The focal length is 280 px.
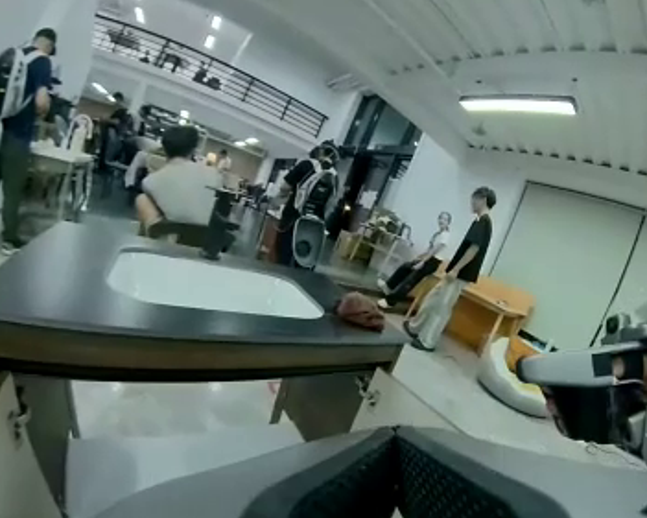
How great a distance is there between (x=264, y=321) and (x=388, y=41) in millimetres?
3281

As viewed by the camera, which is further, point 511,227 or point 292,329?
point 511,227

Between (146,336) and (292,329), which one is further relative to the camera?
(292,329)

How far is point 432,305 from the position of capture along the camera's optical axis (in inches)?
108.43

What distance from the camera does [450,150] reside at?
4.08m

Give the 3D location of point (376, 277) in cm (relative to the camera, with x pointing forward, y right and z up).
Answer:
(448.5, 86.2, -29.5)

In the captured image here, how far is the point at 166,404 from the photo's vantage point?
108.9 centimetres

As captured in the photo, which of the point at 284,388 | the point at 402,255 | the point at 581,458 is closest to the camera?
the point at 284,388

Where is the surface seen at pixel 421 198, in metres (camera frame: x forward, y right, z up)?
(4.863, 1.742, 1.149)

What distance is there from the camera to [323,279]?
3.169 feet

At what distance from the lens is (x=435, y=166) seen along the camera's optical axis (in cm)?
475.1

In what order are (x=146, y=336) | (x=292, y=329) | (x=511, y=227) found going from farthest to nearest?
(x=511, y=227), (x=292, y=329), (x=146, y=336)

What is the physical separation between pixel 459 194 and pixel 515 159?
3.445 ft

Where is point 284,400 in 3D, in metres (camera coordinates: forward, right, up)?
(1.041, -0.172, -0.556)

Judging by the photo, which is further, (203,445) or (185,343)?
(203,445)

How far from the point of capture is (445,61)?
2.44 m

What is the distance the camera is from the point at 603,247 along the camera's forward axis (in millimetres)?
2386

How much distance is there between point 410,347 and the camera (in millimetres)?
2648

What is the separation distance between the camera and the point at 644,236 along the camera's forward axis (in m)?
1.99

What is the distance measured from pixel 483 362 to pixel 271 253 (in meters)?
2.42

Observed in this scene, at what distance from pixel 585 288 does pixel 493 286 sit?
121.9 cm

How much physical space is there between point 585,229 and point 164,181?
14.354ft

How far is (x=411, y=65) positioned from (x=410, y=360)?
324.1cm
